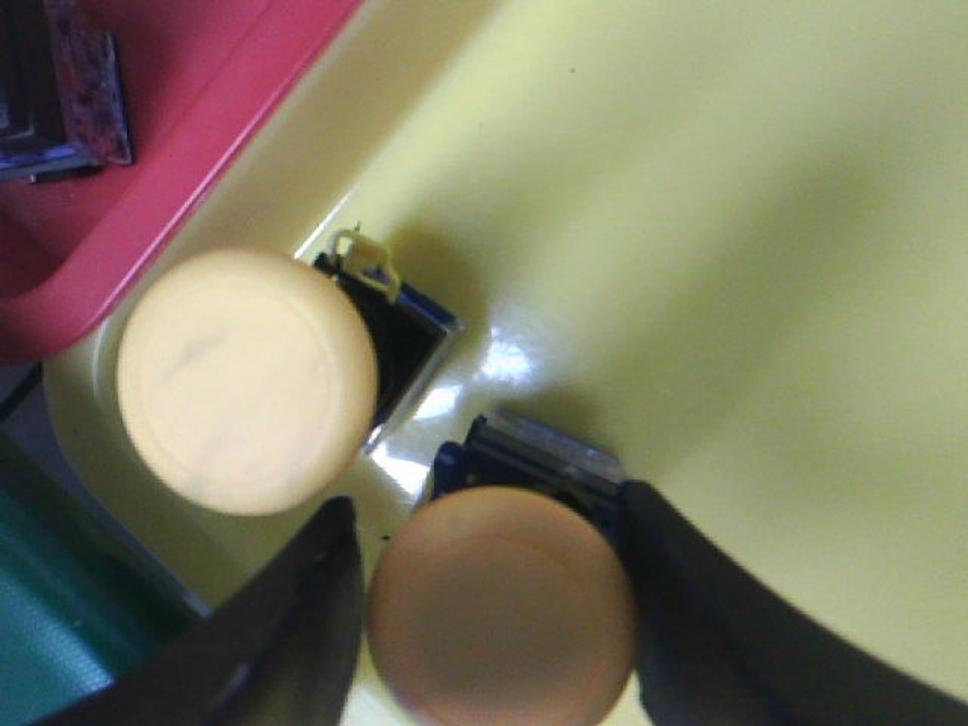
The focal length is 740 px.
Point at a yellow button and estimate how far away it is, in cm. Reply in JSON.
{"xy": [247, 359], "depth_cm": 10.7}
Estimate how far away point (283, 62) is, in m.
0.150
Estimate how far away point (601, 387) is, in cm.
17.6
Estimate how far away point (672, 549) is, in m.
0.093
